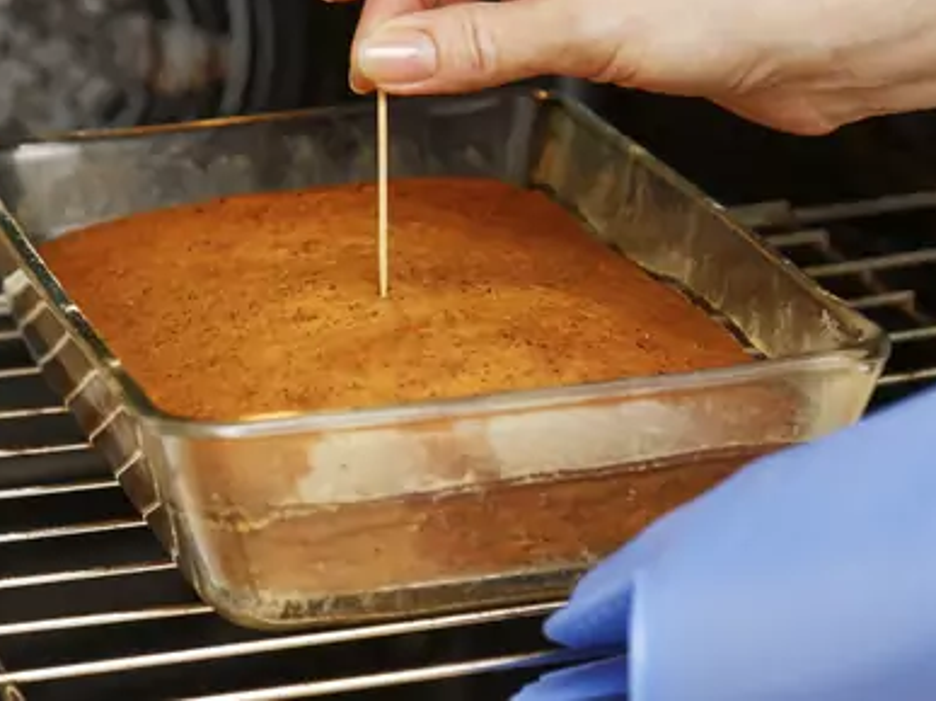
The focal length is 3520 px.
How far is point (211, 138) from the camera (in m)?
1.115
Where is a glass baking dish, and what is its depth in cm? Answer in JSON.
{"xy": [458, 453], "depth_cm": 90.3}
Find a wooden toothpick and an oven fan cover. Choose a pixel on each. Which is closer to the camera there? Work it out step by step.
Wooden toothpick: pixel (383, 194), depth ≈ 102.3 cm
Oven fan cover: pixel (27, 3), depth ≈ 112.7 cm
Compare the depths: 102.3 < 112.7
Answer: wooden toothpick
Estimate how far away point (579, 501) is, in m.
0.921
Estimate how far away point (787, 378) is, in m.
0.928
